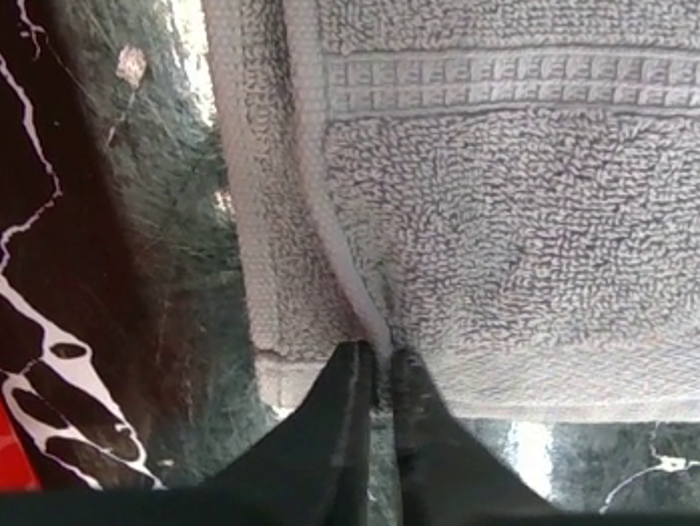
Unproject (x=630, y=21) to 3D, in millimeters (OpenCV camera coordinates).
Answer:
(44, -38, 120)

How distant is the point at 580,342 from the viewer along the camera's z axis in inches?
6.03

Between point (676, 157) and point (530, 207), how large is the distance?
0.026m

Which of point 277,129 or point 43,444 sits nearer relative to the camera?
point 277,129

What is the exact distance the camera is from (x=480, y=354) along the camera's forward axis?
0.156 m

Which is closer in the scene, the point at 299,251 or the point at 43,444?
the point at 299,251

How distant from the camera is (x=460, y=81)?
12.6 centimetres

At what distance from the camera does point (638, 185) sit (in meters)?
0.135

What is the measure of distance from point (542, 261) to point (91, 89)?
85 millimetres

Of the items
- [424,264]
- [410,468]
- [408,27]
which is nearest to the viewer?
[410,468]

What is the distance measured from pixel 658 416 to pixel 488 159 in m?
0.074

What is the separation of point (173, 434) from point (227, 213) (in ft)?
0.203

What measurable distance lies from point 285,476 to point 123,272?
84 millimetres

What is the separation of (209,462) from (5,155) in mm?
85

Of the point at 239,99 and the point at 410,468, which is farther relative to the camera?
the point at 239,99

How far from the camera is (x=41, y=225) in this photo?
0.496 feet

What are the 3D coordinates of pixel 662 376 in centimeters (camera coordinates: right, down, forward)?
(6.5, 2.4, 15.9)

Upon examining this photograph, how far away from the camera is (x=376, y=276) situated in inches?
5.80

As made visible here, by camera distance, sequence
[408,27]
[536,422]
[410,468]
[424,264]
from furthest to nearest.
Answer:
1. [536,422]
2. [424,264]
3. [408,27]
4. [410,468]

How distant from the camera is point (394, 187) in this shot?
0.137m

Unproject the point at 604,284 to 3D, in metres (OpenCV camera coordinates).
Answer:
(0.048, 0.004, 0.146)

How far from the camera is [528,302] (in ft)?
0.487

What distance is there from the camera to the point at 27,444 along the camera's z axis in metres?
0.185
